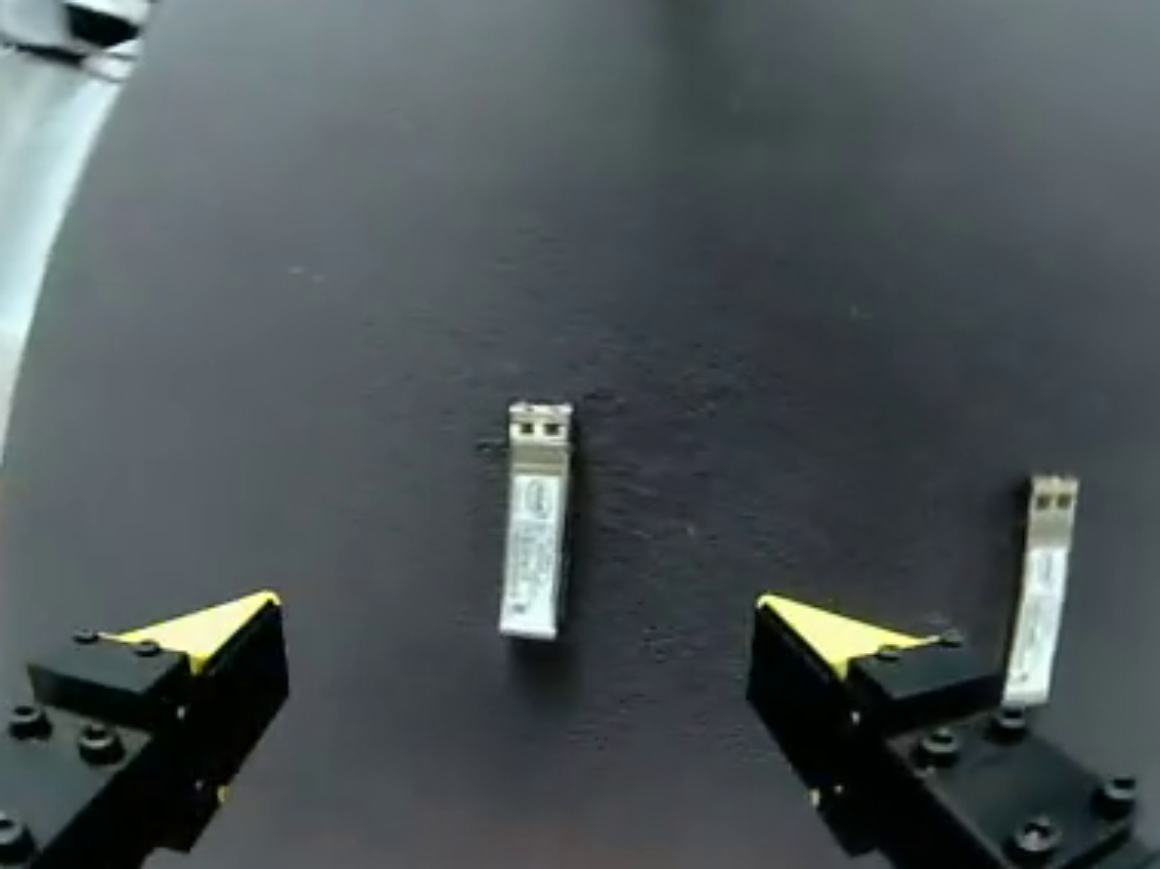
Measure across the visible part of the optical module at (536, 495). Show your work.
Physical size ≈ 5.7 cm
Edges: (530, 640), (541, 404)
Size in pixels = sqrt((541 - 530)^2 + (640 - 404)^2) = 236 px
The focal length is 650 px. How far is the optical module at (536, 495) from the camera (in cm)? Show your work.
Distance = focal length * physical size / size in pixels = 650 * 5.7 / 236 = 15.7 cm
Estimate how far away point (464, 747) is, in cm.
14.3
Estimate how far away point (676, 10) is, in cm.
18.0
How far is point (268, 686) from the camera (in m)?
0.099
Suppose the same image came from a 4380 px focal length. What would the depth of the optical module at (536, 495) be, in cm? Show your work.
Distance = focal length * physical size / size in pixels = 4380 * 5.7 / 236 = 105.8 cm
